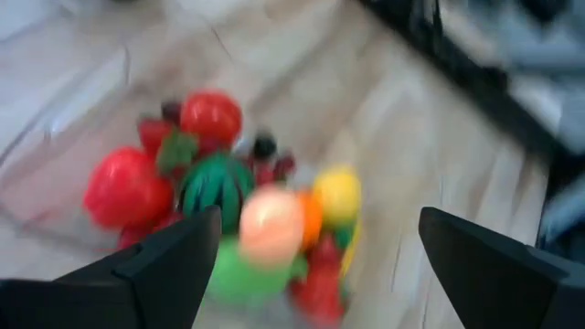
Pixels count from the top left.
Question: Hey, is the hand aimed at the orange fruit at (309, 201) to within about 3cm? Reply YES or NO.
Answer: NO

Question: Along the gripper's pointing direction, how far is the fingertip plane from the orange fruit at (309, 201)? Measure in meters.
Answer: Around 0.140m

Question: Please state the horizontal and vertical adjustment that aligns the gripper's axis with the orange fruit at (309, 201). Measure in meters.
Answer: Right by 0.002m, down by 0.063m

